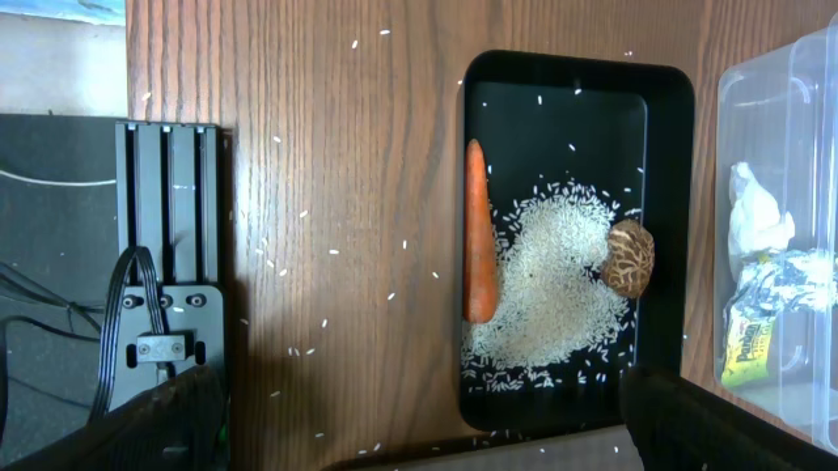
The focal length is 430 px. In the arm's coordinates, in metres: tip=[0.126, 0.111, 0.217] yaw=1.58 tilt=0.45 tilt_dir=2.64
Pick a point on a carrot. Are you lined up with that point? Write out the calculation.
Carrot: at (481, 270)
Spot straight below the gripper: (350, 260)
Error right in the picture ~ 0.092 m
Error up in the picture ~ -0.005 m
Picture right, in the arm's axes = (cos(yaw), sin(yaw)) = (cos(1.58), sin(1.58)) = (-0.009, 1.000)
Picture up, in the arm's axes = (-sin(yaw), cos(yaw)) = (-1.000, -0.009)
Move = error right * picture right + error up * picture up = 0.092 * (-0.009, 1.000) + (-0.005) * (-1.000, -0.009) = (0.004, 0.092) m
Target = tip + move = (0.126, 0.111) + (0.004, 0.092) = (0.130, 0.203) m
Distance to move = sqrt(0.004**2 + 0.092**2) = 0.092 m
Lined up (within 0.02 m)? 0.092 >= 0.02, so no
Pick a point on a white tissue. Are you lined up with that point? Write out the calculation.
White tissue: at (761, 233)
Spot straight below the gripper: (350, 260)
Error right in the picture ~ 0.347 m
Error up in the picture ~ 0.022 m
Picture right, in the arm's axes = (cos(yaw), sin(yaw)) = (cos(1.58), sin(1.58)) = (-0.009, 1.000)
Picture up, in the arm's axes = (-sin(yaw), cos(yaw)) = (-1.000, -0.009)
Move = error right * picture right + error up * picture up = 0.347 * (-0.009, 1.000) + 0.022 * (-1.000, -0.009) = (-0.025, 0.347) m
Target = tip + move = (0.126, 0.111) + (-0.025, 0.347) = (0.101, 0.458) m
Distance to move = sqrt((-0.025)**2 + 0.347**2) = 0.348 m
Lined up (within 0.02 m)? 0.348 >= 0.02, so no
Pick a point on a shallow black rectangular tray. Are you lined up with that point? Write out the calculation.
Shallow black rectangular tray: at (623, 119)
Spot straight below the gripper: (350, 260)
Error right in the picture ~ 0.223 m
Error up in the picture ~ 0.115 m
Picture right, in the arm's axes = (cos(yaw), sin(yaw)) = (cos(1.58), sin(1.58)) = (-0.009, 1.000)
Picture up, in the arm's axes = (-sin(yaw), cos(yaw)) = (-1.000, -0.009)
Move = error right * picture right + error up * picture up = 0.223 * (-0.009, 1.000) + 0.115 * (-1.000, -0.009) = (-0.117, 0.222) m
Target = tip + move = (0.126, 0.111) + (-0.117, 0.222) = (0.009, 0.333) m
Distance to move = sqrt((-0.117)**2 + 0.222**2) = 0.251 m
Lined up (within 0.02 m)? 0.251 >= 0.02, so no
